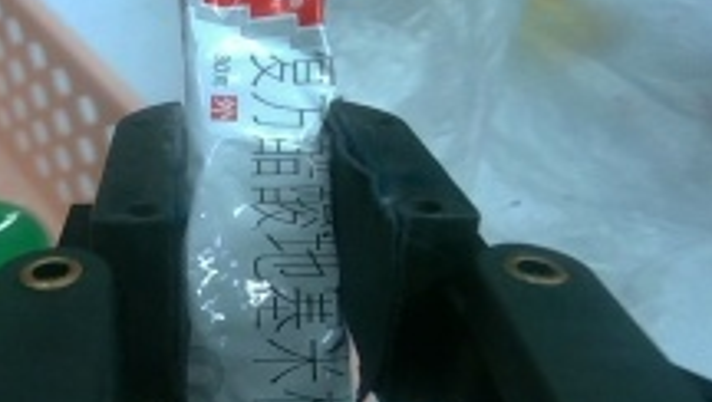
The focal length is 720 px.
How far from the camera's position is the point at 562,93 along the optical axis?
37.4 centimetres

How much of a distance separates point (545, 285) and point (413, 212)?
0.051 feet

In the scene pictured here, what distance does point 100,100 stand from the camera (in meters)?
0.192

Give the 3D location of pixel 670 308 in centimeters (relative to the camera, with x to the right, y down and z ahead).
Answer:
(11.6, 4.1, 29.7)

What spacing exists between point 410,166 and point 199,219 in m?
0.029

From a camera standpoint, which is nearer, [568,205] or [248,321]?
[248,321]

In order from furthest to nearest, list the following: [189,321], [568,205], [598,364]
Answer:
[568,205]
[189,321]
[598,364]

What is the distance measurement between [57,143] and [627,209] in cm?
23.7

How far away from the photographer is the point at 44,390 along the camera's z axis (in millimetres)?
57

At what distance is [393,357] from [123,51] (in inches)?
11.05

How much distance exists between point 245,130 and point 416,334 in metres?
0.034

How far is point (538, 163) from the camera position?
1.103 ft

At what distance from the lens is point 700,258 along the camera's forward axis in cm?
31.9

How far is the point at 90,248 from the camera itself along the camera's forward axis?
0.079 metres

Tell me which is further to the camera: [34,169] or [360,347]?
[34,169]

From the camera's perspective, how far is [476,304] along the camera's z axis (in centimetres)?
8.1

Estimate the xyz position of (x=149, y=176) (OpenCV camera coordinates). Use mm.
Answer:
(-26, -3, 89)

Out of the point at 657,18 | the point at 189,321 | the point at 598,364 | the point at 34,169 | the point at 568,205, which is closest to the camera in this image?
the point at 598,364

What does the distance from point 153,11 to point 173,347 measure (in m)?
0.303

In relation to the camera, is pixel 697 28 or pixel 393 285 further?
pixel 697 28

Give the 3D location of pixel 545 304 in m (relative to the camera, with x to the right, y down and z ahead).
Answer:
(0.018, 0.010, 0.076)

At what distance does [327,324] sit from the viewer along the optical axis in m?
0.095

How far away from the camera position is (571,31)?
41.6 cm
